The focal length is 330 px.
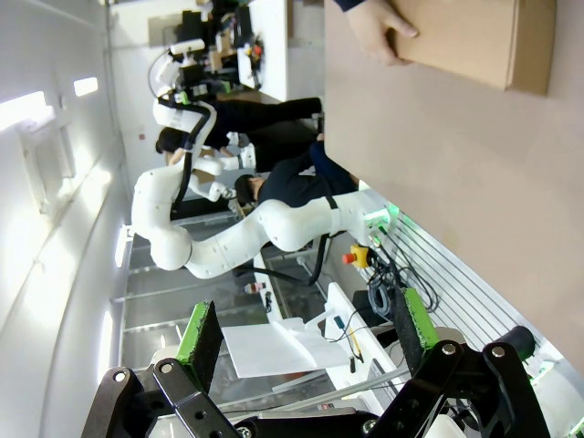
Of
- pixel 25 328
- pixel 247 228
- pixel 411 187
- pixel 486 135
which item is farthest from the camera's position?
pixel 25 328

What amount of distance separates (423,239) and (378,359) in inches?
16.83

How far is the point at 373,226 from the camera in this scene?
39.38 inches

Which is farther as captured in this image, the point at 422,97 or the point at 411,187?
the point at 411,187

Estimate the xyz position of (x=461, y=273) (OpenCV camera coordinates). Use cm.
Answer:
(41.2, 11.2, 73.8)

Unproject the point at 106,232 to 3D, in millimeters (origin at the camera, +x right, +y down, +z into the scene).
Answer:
(-2210, 53, 3516)

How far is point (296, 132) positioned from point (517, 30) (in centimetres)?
275.8

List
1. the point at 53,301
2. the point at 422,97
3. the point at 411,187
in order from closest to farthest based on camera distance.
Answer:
the point at 422,97 < the point at 411,187 < the point at 53,301

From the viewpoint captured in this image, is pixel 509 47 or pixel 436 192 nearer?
pixel 509 47

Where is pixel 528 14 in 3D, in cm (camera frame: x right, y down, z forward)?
(26.0, -23.5, 24.1)

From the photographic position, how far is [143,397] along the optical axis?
8.8cm

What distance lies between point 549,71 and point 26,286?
2.486 meters

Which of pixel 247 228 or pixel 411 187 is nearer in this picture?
pixel 411 187

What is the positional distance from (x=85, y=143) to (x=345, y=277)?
3.266 metres

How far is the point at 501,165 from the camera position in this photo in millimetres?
436

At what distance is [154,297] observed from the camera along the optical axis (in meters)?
3.807

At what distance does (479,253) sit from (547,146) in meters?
0.231

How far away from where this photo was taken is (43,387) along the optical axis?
1440 millimetres

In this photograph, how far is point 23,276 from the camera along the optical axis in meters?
1.596

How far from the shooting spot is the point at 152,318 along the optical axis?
11.766 feet

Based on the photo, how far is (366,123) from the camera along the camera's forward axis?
797 mm

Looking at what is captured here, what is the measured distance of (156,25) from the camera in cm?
454.1

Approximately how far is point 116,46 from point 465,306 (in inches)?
235.43
